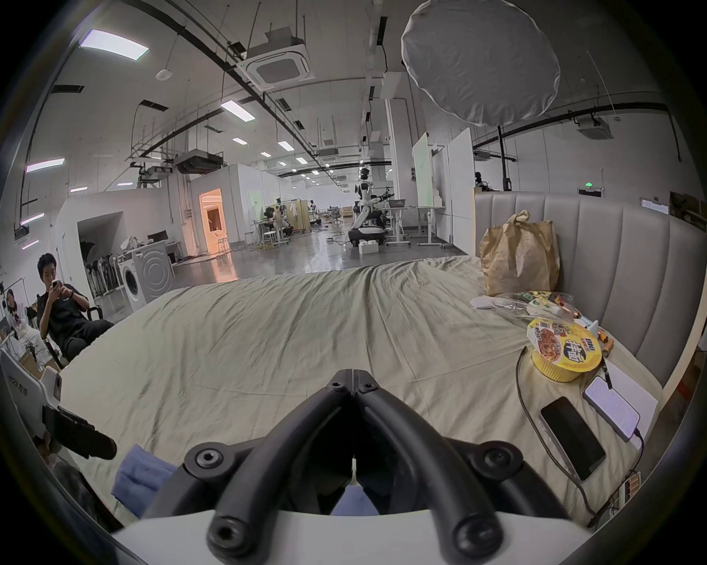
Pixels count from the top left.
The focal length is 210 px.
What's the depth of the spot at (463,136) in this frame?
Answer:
Roughly 6.7 feet.
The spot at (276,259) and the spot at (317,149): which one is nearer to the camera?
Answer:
Going with the spot at (276,259).
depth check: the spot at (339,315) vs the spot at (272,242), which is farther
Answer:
The spot at (272,242) is further.
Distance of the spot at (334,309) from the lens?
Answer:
About 2.1 feet.
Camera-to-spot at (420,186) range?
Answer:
Depth: 12.8 feet.
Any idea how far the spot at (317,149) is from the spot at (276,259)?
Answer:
roughly 16.9 feet
